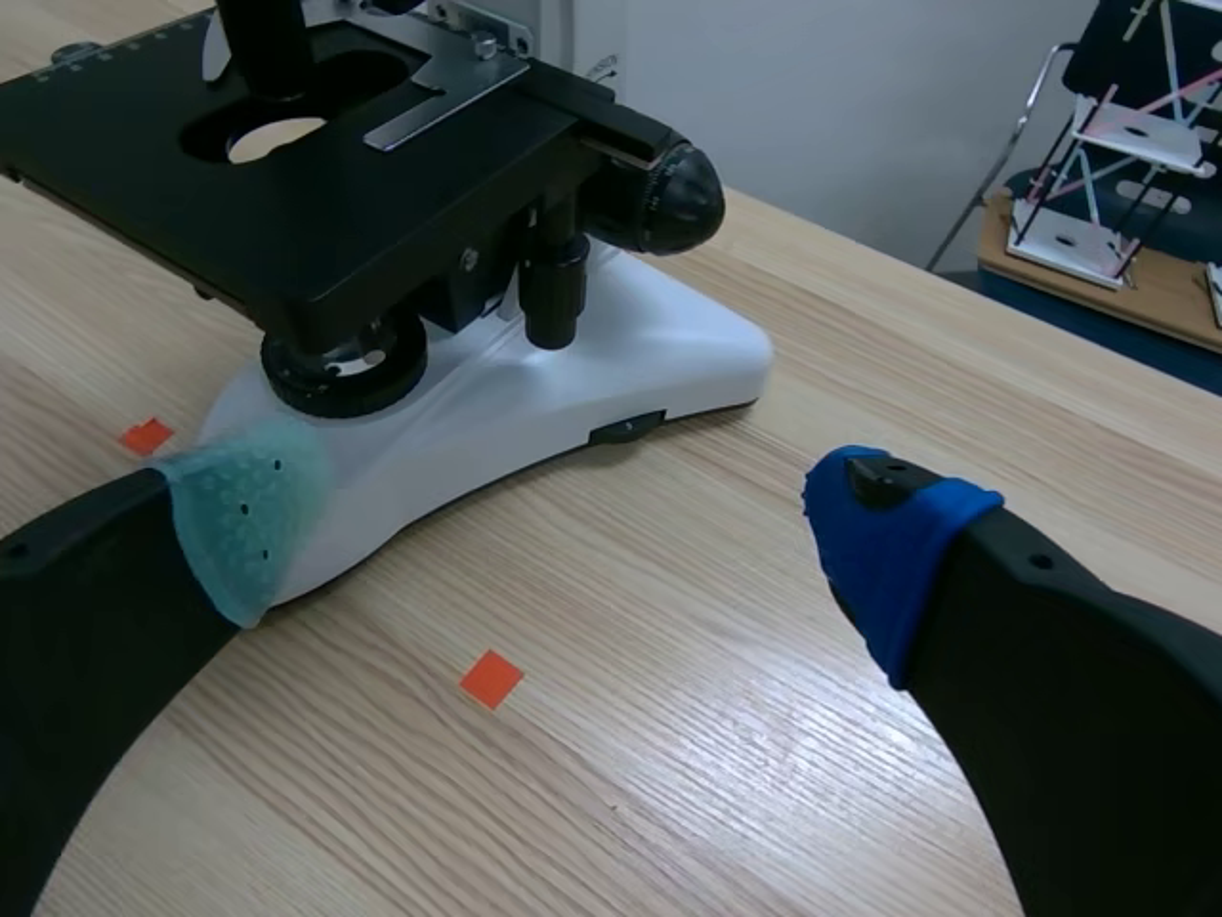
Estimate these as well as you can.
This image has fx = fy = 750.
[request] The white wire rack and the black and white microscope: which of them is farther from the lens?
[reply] the white wire rack
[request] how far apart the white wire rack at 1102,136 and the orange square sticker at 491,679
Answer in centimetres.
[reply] around 101 cm
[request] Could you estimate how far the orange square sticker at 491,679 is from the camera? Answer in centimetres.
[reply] around 31 cm
